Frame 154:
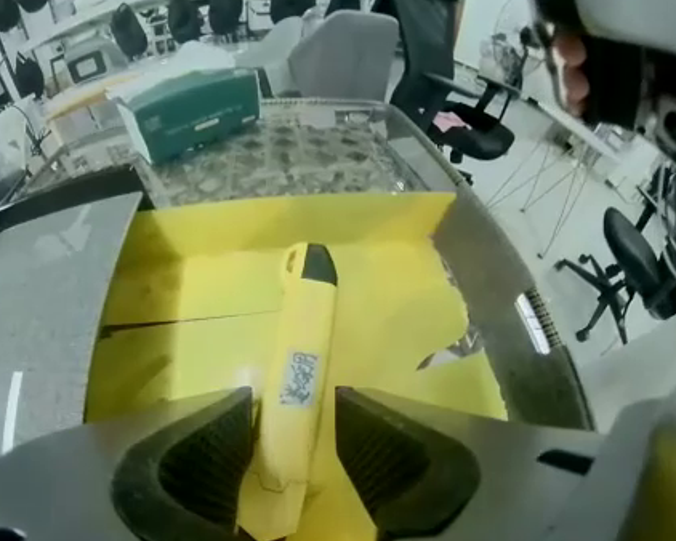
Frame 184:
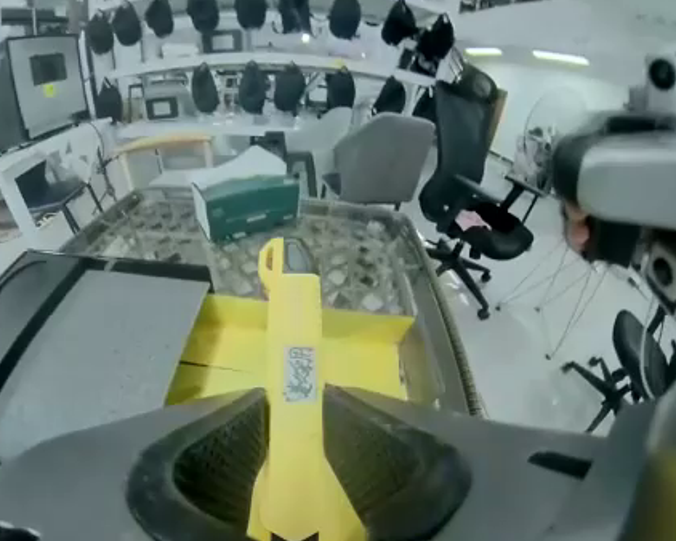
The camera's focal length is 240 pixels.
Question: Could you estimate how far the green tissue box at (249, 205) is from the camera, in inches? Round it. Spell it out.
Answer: thirteen inches

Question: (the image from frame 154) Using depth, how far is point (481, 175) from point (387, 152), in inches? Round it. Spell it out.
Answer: sixty-eight inches

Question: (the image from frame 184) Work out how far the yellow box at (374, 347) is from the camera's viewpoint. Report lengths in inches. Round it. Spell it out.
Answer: ten inches

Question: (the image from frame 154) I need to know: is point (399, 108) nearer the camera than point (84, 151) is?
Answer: no

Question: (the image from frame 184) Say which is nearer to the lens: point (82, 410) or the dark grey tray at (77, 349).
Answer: point (82, 410)

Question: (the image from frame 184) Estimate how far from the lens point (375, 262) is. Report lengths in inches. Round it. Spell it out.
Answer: sixteen inches

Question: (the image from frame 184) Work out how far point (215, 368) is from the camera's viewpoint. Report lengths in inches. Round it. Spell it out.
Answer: eight inches

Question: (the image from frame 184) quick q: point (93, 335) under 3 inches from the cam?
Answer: no

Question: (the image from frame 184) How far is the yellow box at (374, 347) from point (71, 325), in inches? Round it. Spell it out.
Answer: twelve inches

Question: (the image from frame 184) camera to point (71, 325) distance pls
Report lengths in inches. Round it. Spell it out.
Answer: five inches

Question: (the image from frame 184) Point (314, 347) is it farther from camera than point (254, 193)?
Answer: no

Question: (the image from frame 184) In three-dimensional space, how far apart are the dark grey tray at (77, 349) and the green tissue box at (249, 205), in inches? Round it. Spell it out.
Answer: eleven inches

